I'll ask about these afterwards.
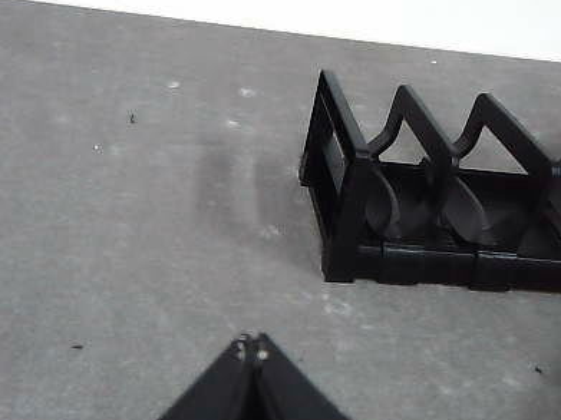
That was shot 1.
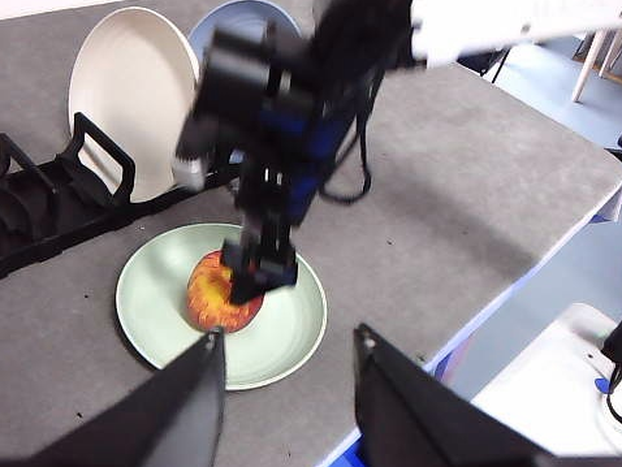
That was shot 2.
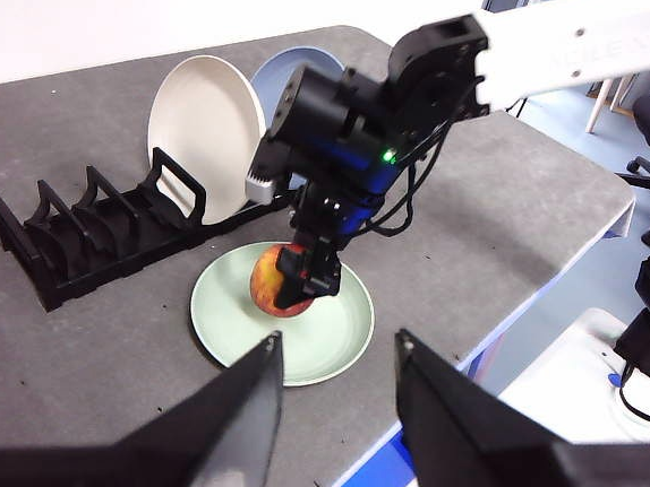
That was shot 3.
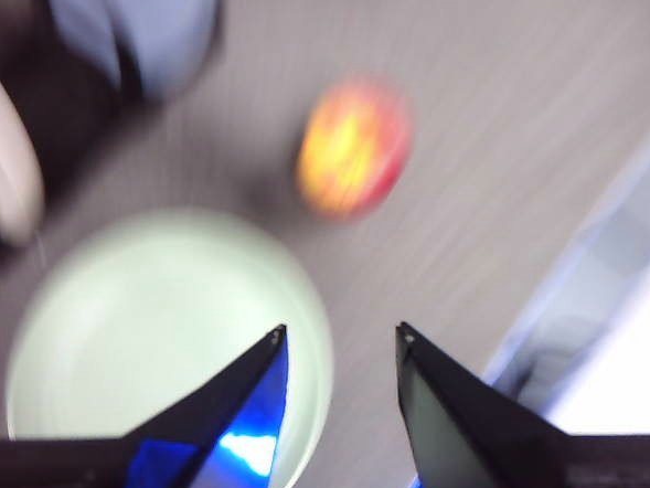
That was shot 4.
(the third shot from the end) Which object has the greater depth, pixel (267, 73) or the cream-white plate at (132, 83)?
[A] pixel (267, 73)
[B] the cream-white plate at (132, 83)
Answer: B
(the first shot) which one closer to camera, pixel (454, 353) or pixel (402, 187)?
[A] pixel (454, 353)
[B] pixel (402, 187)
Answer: A
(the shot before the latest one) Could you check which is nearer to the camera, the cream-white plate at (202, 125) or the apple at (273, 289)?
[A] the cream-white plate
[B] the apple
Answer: B
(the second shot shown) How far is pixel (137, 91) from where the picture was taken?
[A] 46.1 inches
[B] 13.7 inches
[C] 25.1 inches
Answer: C
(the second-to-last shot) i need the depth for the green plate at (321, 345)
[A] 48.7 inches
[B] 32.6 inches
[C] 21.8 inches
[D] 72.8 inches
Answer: C
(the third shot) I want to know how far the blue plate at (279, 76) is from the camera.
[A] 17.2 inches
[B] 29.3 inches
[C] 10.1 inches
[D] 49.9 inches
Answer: B
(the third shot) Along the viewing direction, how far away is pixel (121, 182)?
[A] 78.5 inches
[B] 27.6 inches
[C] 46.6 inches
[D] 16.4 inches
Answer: B
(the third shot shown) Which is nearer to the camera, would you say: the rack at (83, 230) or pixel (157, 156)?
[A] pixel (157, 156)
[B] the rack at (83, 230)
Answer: B
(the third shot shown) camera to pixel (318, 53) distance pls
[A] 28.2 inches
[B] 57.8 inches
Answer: A
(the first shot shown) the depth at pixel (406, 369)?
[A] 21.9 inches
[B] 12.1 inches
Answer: B
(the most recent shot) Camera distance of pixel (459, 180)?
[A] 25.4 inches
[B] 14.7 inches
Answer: B
